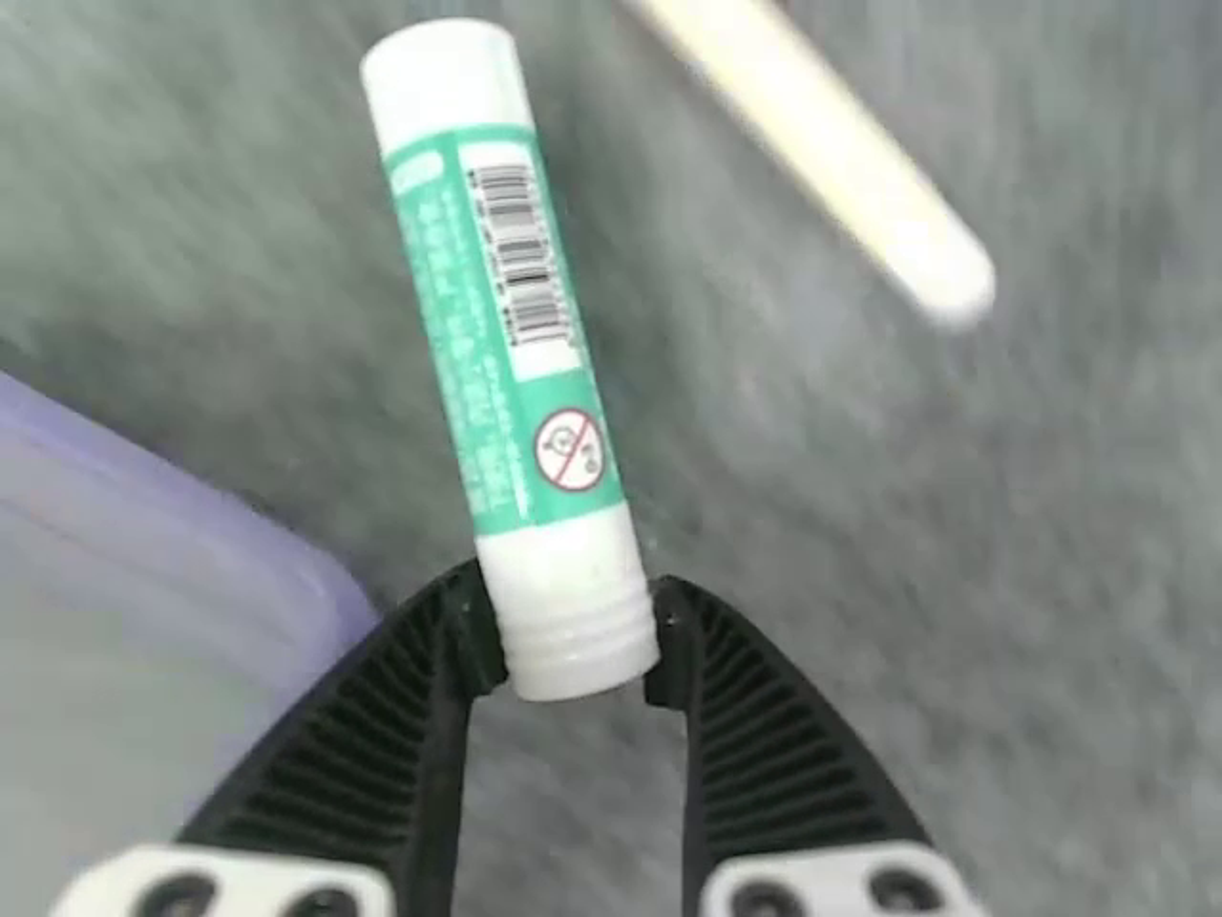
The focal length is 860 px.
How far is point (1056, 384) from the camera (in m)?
0.13
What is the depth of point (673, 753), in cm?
14.1
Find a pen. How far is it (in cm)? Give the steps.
Location: (821, 159)
Endpoints: (788, 173), (861, 104)
Size in the image = √((861 − 788)² + (173 − 104)²) = 100 px
True size ≈ 1.4 cm
Depth = focal length × true size ÷ size in the image = 860 × 1.4 ÷ 100 = 12.0 cm
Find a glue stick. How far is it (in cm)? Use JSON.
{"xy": [501, 323], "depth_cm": 10.8}
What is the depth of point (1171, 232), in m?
0.13
